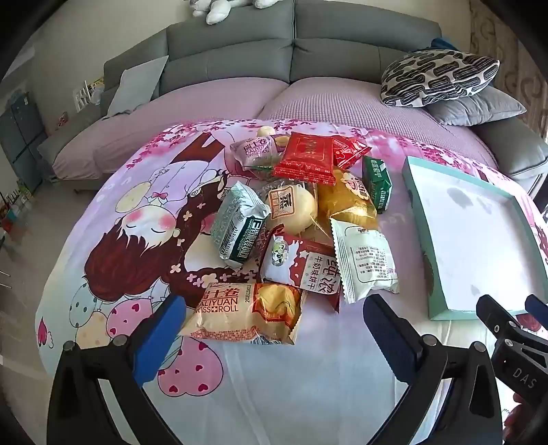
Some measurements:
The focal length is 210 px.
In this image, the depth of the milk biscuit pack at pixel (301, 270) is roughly sixteen centimetres.
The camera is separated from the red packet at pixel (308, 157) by twenty-one centimetres.
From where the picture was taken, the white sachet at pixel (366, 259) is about fifteen centimetres away.
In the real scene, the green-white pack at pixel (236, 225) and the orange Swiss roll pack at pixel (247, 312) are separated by seven centimetres, point to point.
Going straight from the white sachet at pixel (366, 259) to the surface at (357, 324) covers six centimetres.
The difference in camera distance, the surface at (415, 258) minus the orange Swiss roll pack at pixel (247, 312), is five centimetres.
